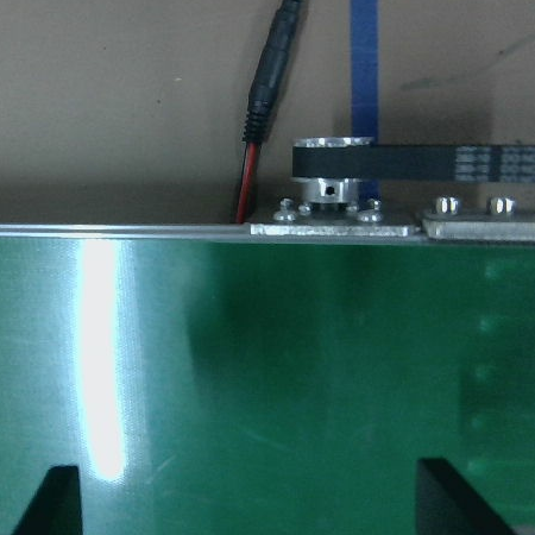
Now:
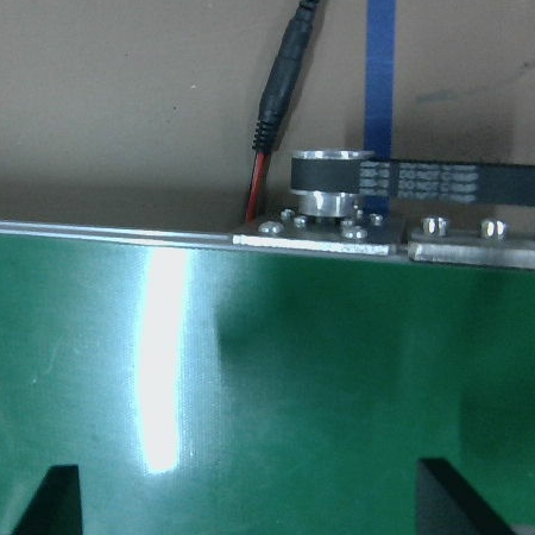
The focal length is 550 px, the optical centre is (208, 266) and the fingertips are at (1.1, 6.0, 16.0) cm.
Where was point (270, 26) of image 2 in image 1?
[255, 17]
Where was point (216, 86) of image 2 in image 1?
[201, 78]
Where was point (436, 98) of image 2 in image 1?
[419, 85]
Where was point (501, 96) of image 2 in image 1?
[479, 82]
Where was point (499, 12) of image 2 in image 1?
[475, 2]
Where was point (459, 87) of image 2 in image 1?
[441, 74]
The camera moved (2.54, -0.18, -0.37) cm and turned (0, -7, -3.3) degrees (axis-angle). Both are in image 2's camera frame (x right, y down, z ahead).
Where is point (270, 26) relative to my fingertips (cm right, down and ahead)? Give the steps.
Same point in image 1: (255, 17)
Lens distortion: small
With the camera's turn undone = (255, 17) rotated by (0, 7, 3.3) degrees = (338, 17)
Disparity in x = 338 - 270 = 68 px
Pixels from centre = 338 - 208 = 130 px
Depth = (focal length × move right - pixels from centre × move ahead) / disparity = (550 × 2.54 - 130 × (-0.37)) / 68 = (1397 - (-48.1)) / 68 = 1445.1 / 68 = 21.3 cm
Right of the camera = (x - centre x) × depth / focal length = (270 - 208) × 21.3 / 550 = 2.4 cm
Down from the camera = (y - centre y) × depth / focal length = (26 - 266) × 21.3 / 550 = -9.3 cm
Offset = (right, down, depth) - fingertips = (2.4, -9.3, 21.3) - (1.1, 6.0, 16.0) = (1.3, -15.3, 5.3) cm
Between the fingers? no
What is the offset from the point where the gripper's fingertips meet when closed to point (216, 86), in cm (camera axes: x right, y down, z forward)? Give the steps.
Same point in image 1: (201, 78)
Lens distortion: small
With the camera's turn undone = (201, 78) rotated by (0, 7, 3.3) degrees = (279, 79)
Disparity in x = 279 - 216 = 63 px
Pixels from centre = 279 - 208 = 71 px
Depth = (focal length × move right - pixels from centre × move ahead) / disparity = (550 × 2.54 - 71 × (-0.37)) / 63 = (1397 - (-26.27)) / 63 = 1423.27 / 63 = 22.6 cm
Right of the camera = (x - centre x) × depth / focal length = (216 - 208) × 22.6 / 550 = 0.3 cm
Down from the camera = (y - centre y) × depth / focal length = (86 - 266) × 22.6 / 550 = -7.4 cm
Offset = (right, down, depth) - fingertips = (0.3, -7.4, 22.6) - (1.1, 6.0, 16.0) = (-0.8, -13.4, 6.6) cm
Between the fingers? no
